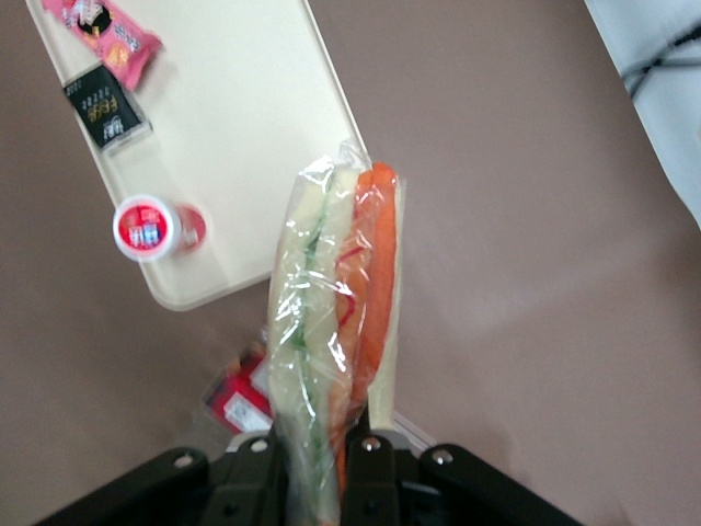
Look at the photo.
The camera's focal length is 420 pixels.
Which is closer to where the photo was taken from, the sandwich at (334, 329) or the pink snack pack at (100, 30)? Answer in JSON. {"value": "sandwich"}
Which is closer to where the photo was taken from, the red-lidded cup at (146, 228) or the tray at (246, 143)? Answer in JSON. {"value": "red-lidded cup"}
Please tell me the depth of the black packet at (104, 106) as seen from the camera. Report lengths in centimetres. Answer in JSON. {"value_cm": 41.2}
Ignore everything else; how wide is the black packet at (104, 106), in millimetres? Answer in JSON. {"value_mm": 51}
